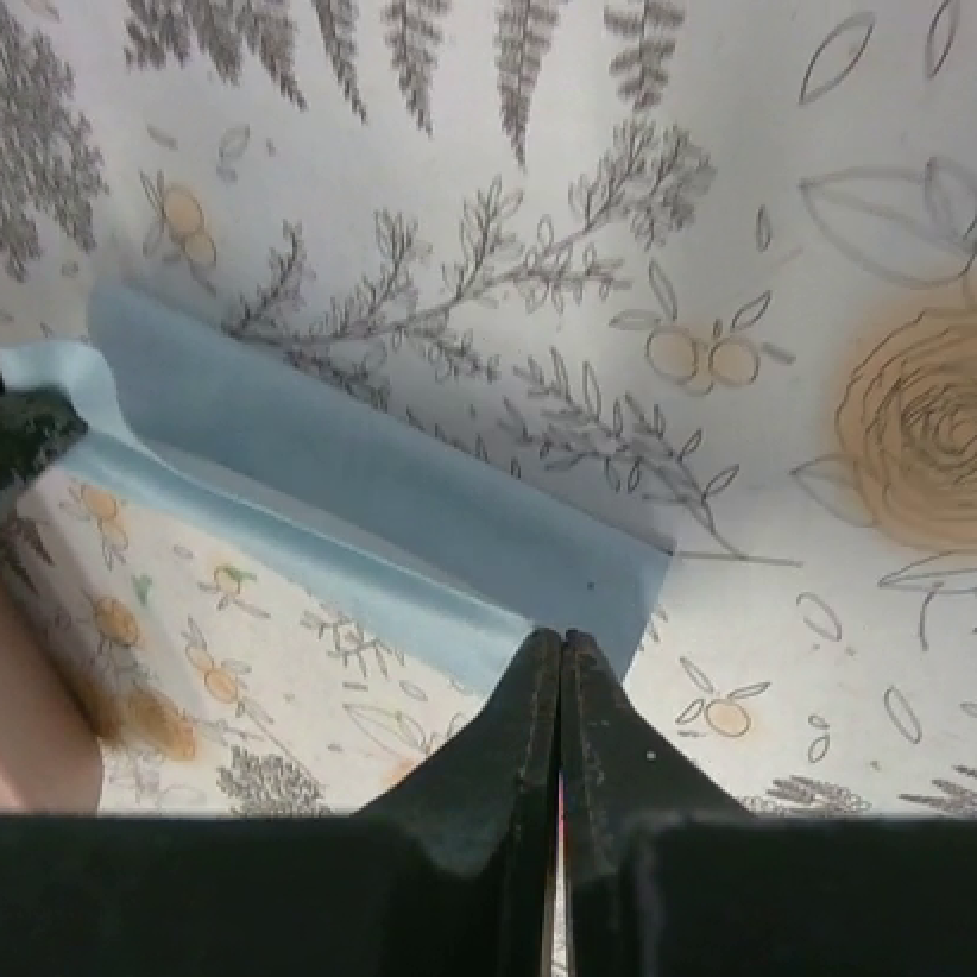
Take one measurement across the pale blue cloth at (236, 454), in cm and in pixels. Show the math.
Actual span ≈ 12.7 cm
Endpoints: (21, 347), (631, 652)
Span in pixels = √((631 − 21)² + (652 − 347)²) = 682 px
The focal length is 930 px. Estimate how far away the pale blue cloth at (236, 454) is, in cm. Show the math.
Depth = focal length × actual span ÷ span in pixels = 930 × 12.7 ÷ 682 = 17.3 cm
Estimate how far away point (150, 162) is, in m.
0.183
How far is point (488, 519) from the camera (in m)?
0.183
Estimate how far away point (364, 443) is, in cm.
18.6
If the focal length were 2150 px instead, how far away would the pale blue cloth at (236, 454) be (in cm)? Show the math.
Depth = focal length × actual span ÷ span in pixels = 2150 × 12.7 ÷ 682 = 40.0 cm
